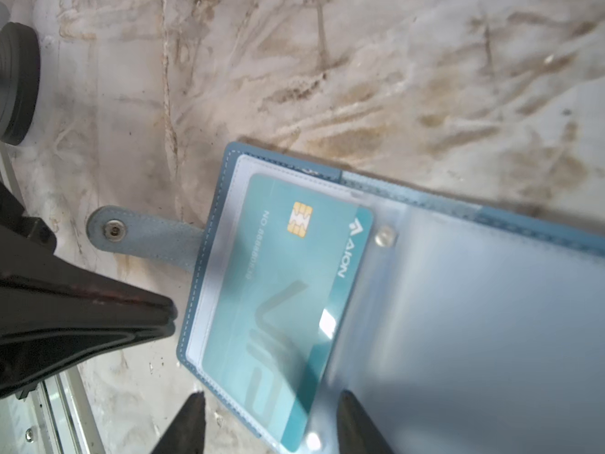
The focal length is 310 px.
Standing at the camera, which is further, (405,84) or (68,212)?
(68,212)

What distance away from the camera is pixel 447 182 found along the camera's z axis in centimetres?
9.7

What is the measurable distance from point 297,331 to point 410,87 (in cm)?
8.6

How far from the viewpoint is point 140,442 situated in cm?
16.7

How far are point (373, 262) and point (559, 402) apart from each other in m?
0.051

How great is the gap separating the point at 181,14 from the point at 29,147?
236 millimetres

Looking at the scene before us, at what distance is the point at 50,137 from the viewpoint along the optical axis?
251 mm

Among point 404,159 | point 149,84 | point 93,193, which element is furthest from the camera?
point 93,193

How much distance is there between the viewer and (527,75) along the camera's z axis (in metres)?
0.089

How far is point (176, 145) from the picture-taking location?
0.162 metres

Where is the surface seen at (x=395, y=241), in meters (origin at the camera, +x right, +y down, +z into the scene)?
(0.028, 0.004, 0.099)

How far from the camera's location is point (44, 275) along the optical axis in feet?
0.279

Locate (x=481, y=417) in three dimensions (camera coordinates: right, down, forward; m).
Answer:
(0.045, 0.046, 0.083)

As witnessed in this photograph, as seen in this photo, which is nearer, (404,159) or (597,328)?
(597,328)

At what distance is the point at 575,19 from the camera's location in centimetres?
8.5

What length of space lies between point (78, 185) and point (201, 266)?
0.512 ft

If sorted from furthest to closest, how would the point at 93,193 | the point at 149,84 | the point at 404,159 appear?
the point at 93,193 > the point at 149,84 > the point at 404,159

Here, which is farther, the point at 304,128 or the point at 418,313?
the point at 304,128

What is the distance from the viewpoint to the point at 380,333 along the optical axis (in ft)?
0.317

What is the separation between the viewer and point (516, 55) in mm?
91

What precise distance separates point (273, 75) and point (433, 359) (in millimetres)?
114

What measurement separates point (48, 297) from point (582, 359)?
5.49 inches

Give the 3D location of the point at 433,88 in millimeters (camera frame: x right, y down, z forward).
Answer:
(40, -40, 100)
